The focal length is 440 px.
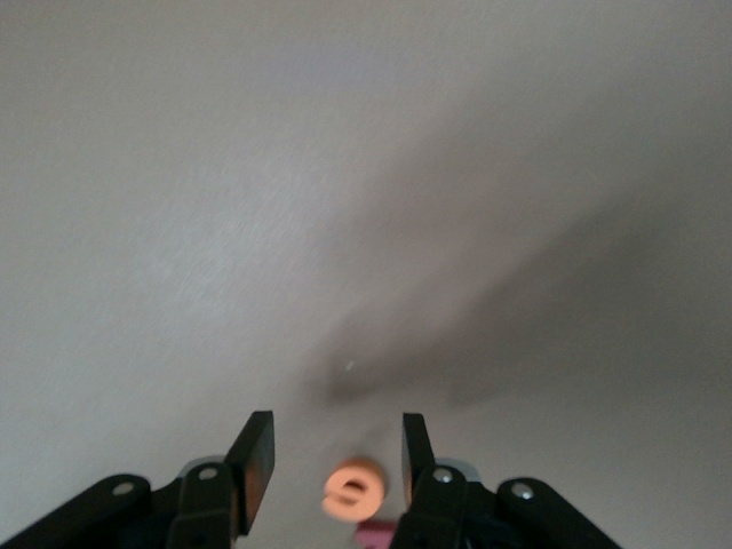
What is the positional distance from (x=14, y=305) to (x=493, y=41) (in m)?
0.24

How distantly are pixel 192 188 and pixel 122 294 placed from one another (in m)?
0.06

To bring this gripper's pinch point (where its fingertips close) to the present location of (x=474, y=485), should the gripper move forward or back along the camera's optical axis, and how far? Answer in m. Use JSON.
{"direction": "back", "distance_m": 0.046}

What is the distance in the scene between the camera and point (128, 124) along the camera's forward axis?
0.610 feet

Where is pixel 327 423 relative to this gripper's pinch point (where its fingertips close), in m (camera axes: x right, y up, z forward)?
(-0.008, -0.006, 0.034)

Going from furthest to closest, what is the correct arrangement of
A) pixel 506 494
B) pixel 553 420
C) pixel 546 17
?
pixel 553 420, pixel 546 17, pixel 506 494

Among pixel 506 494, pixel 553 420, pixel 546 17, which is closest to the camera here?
pixel 506 494

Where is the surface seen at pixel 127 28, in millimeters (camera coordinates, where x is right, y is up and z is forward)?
(-99, 102, 180)

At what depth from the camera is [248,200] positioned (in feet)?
0.61

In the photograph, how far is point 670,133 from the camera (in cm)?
16.9

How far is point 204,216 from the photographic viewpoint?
18.9 cm

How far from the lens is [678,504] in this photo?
19.0 centimetres

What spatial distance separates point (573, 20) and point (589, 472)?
18.6 centimetres

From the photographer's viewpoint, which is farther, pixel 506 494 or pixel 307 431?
pixel 307 431

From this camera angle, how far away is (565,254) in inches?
7.03

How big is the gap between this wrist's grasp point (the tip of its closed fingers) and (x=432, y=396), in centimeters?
4.8

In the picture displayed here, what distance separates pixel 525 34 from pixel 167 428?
8.93 inches

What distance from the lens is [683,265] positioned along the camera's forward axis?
176 millimetres

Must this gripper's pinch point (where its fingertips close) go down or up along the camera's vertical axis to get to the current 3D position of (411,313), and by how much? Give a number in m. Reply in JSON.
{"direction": "up", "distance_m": 0.044}

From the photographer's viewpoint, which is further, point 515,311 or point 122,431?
point 122,431

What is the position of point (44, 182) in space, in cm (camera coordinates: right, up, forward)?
(-14.3, 4.1, 19.3)

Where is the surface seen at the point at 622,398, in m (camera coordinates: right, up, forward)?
(0.107, -0.052, 0.185)

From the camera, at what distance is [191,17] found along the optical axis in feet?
0.58

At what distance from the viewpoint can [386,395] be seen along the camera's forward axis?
0.635 ft

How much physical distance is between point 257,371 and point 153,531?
3.77 inches

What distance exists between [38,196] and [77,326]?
0.06m

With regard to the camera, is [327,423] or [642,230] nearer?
[642,230]
